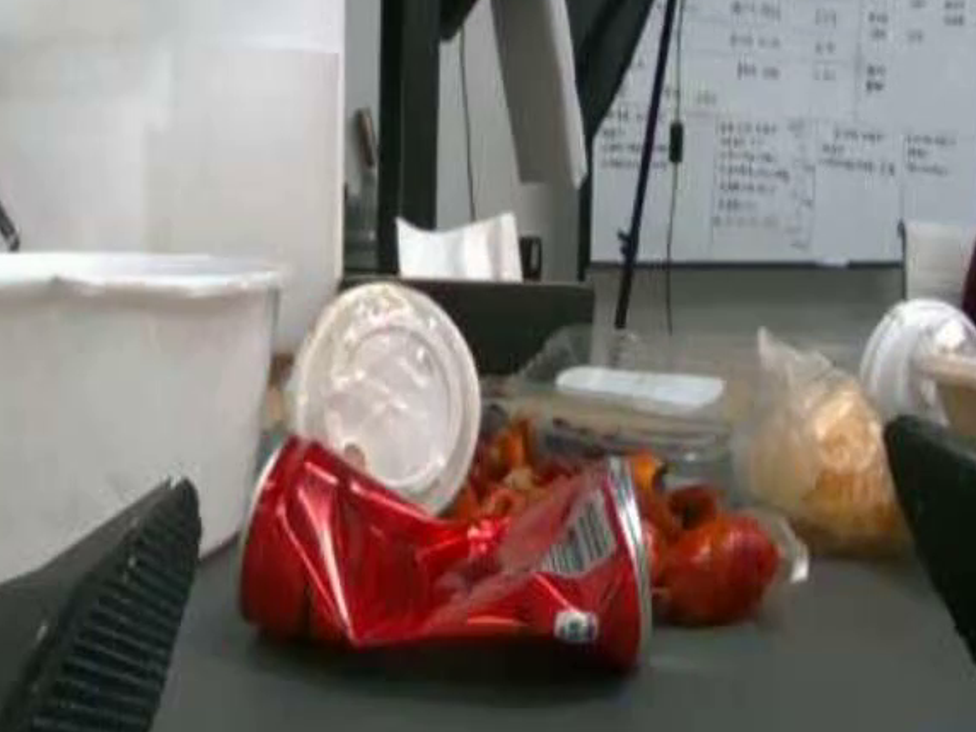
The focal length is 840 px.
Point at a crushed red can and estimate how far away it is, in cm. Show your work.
Position in the image: (345, 567)
Opposite edges: (244, 537), (648, 565)
Size in pixels = √((648 − 244)² + (565 − 537)²) = 405 px
Physical size ≈ 12.8 cm
Distance from the camera = focal length × physical size ÷ size in pixels = 840 × 12.8 ÷ 405 = 26.5 cm
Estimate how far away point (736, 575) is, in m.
0.306
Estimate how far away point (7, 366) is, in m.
0.269
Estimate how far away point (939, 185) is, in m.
2.812
